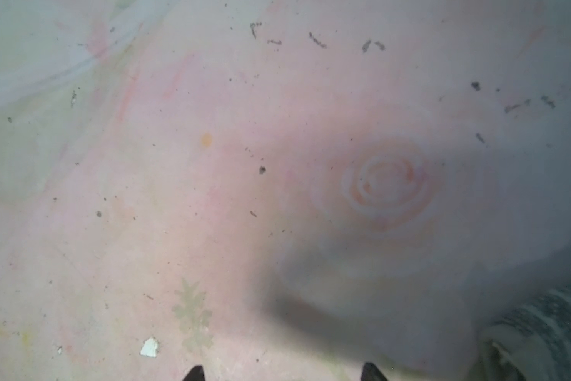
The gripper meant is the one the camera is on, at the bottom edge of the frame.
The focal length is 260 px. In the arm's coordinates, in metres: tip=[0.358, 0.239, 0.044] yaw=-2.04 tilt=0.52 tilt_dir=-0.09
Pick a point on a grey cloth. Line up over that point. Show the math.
Grey cloth: at (561, 351)
Where the gripper would land: (287, 338)
Offset right in the image ~ 0.099 m
Offset up in the image ~ 0.011 m, after correcting for the viewing angle (in raw pixels, the point is below the landing spot)
Image right, in the arm's axes = (cos(yaw), sin(yaw)) = (cos(-2.04), sin(-2.04)) = (-0.452, -0.892)
Image up, in the arm's axes = (-sin(yaw), cos(yaw)) = (0.892, -0.452)
Move = offset right * image right + offset up * image up = 0.099 * (-0.452, -0.892) + 0.011 * (0.892, -0.452) = (-0.035, -0.093) m
Goal = tip + move = (0.358, 0.239) + (-0.035, -0.093) = (0.323, 0.146) m
Distance to move = sqrt((-0.035)**2 + (-0.093)**2) = 0.099 m
Lined up before the move (within 0.02 m)? 0.099 >= 0.02, so no
